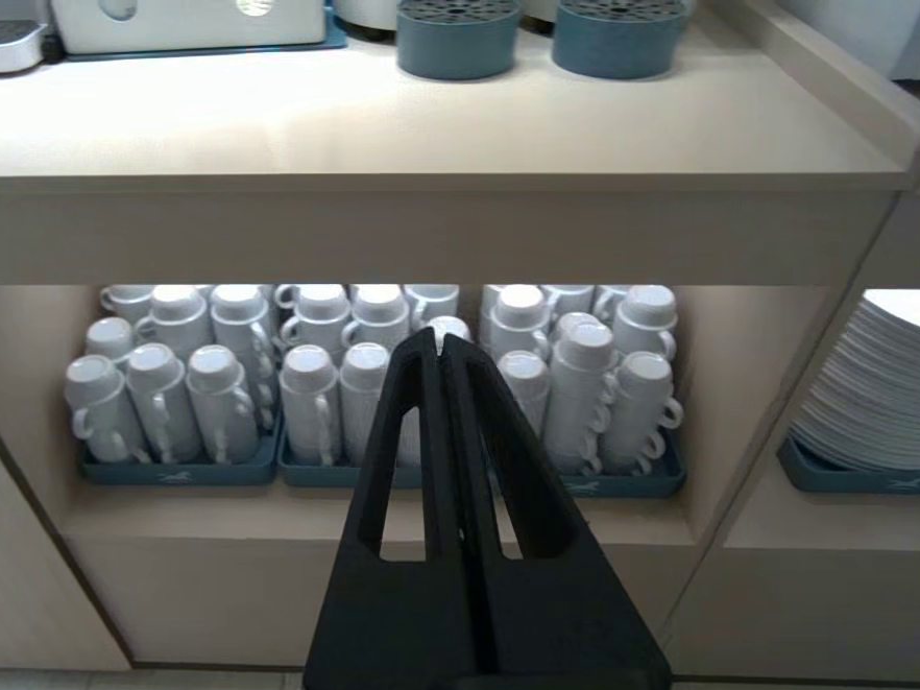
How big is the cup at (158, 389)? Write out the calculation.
Actual size ≈ 16.4 cm
Edge pixels: (148, 345), (175, 463)
Size in pixels = √((175 - 148)² + (463 - 345)²) = 121 px
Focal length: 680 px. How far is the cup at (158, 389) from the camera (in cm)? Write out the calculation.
Distance = focal length × actual size / size in pixels = 680 × 16.4 / 121 = 92.2 cm
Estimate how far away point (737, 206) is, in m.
0.519
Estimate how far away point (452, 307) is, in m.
0.924
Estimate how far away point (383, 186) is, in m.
0.515
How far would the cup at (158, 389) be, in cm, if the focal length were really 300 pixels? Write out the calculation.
Distance = focal length × actual size / size in pixels = 300 × 16.4 / 121 = 40.7 cm
